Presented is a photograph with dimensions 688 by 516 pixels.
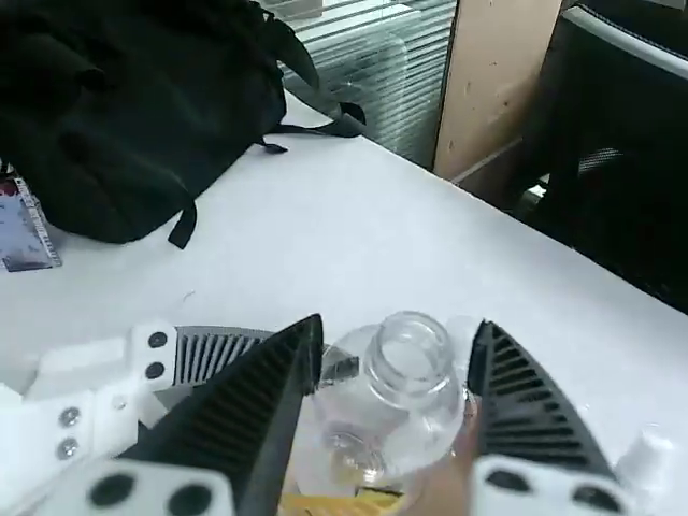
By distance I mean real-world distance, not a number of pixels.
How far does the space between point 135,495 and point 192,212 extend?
1.671ft

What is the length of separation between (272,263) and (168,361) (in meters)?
0.354

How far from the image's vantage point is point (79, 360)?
0.153 m

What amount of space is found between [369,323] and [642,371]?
23.7 cm

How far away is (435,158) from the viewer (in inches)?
46.74

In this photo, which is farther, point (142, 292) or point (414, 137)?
point (414, 137)

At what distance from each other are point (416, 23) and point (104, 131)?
2.284 feet

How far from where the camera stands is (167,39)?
1.784 ft

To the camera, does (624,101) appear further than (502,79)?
No

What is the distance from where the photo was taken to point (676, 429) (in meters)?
0.380

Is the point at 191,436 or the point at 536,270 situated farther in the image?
the point at 536,270

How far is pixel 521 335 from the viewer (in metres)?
0.446

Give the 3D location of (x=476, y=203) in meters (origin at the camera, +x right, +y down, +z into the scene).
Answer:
(0.164, -0.059, 0.579)

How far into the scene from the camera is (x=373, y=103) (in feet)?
3.359

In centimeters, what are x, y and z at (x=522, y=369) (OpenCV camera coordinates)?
(4.1, 2.6, 10.9)

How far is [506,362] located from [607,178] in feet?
1.704

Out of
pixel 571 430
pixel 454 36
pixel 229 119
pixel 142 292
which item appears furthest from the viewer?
pixel 454 36

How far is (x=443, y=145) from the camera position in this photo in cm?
116.4

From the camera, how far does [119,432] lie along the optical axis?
0.141 meters

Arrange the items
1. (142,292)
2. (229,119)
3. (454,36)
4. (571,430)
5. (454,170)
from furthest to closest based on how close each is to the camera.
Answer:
1. (454,170)
2. (454,36)
3. (229,119)
4. (142,292)
5. (571,430)

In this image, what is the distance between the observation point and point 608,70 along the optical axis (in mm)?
488

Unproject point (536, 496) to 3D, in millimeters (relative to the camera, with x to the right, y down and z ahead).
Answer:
(29, 36, 72)

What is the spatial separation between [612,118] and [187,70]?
466mm
